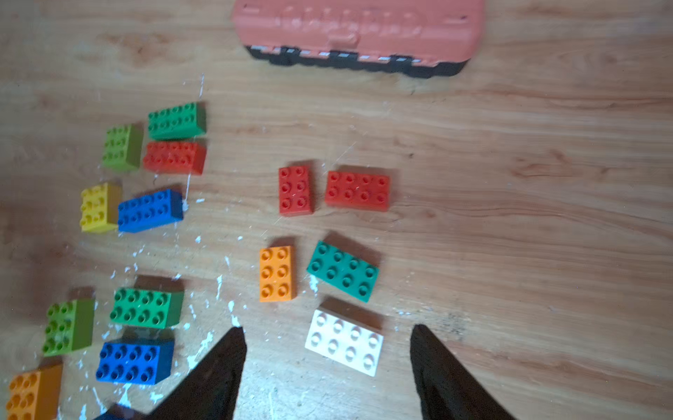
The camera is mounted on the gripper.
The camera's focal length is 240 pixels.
**Question:** how long the dark green plastic brick @ (x=143, y=308) in real life
Roughly is fine. Tell me briefly.
**Answer:** I'd put the dark green plastic brick @ (x=143, y=308) at 7cm.

**Question:** How long does the white plastic brick @ (x=337, y=338) measure from end to end? Roughly is fine. Tell me briefly.
**Answer:** Maybe 6cm.

**Question:** Give me the direct distance from the dark green plastic brick @ (x=143, y=308) to the white plastic brick @ (x=337, y=338). Roughly is fine. Tell me briefly.
**Answer:** 20cm

